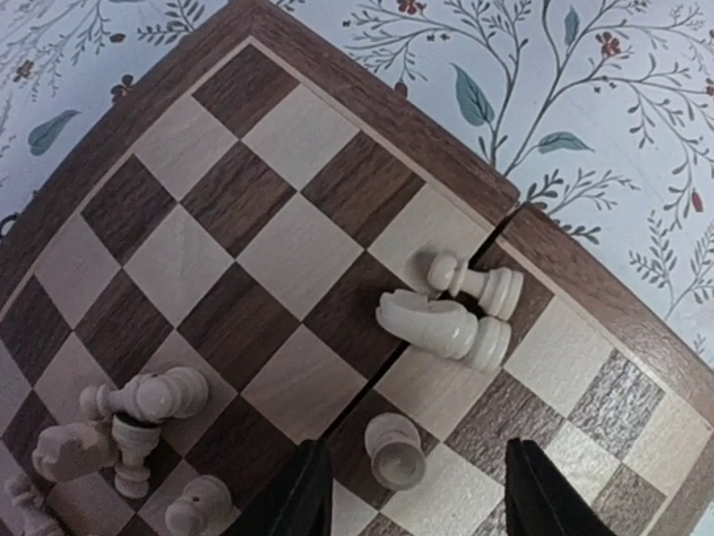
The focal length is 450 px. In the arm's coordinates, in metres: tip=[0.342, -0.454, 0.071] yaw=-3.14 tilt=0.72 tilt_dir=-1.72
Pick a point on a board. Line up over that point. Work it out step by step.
Board: pixel (229, 223)
Spot straight below the gripper: (416, 454)
Error right in the image ≈ -0.058 m
Error up in the image ≈ 0.065 m
Image right, in the arm's axes = (cos(yaw), sin(yaw)) = (cos(-3.14), sin(-3.14)) = (-1.000, -0.002)
Image up, in the arm's axes = (-sin(yaw), cos(yaw)) = (0.002, -1.000)
Move = error right × image right + error up × image up = -0.058 × (-1.000, -0.002) + 0.065 × (0.002, -1.000) = (0.058, -0.065) m
New position = tip + move = (0.342, -0.454) + (0.058, -0.065) = (0.400, -0.519) m
Length of the move = √(0.058² + (-0.065)²) = 0.087 m
Already lined up (within 0.02 m)? 0.087 ≥ 0.02, so no
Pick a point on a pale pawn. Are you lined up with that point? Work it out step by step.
Pale pawn: pixel (153, 398)
Spot straight below the gripper: (416, 454)
Error right in the image ≈ -0.070 m
Error up in the image ≈ 0.009 m
Image right, in the arm's axes = (cos(yaw), sin(yaw)) = (cos(-3.14), sin(-3.14)) = (-1.000, -0.002)
Image up, in the arm's axes = (-sin(yaw), cos(yaw)) = (0.002, -1.000)
Move = error right × image right + error up × image up = -0.070 × (-1.000, -0.002) + 0.009 × (0.002, -1.000) = (0.070, -0.009) m
New position = tip + move = (0.342, -0.454) + (0.070, -0.009) = (0.412, -0.463) m
Length of the move = √(0.070² + (-0.009)²) = 0.071 m
Lined up (within 0.02 m)? 0.071 ≥ 0.02, so no
